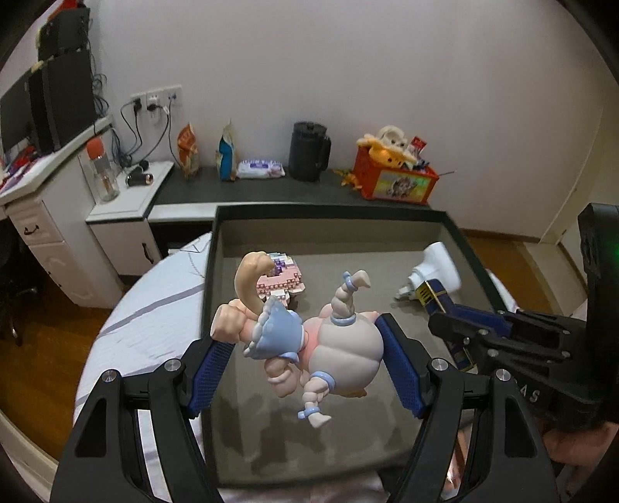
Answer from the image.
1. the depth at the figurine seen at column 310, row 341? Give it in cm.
9.5
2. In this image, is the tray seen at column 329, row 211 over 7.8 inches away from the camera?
Yes.
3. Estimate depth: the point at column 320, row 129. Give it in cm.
85.0
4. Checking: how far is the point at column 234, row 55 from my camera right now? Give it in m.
0.644
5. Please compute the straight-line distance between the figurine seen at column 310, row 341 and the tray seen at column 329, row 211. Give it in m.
0.177
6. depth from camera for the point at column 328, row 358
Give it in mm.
87
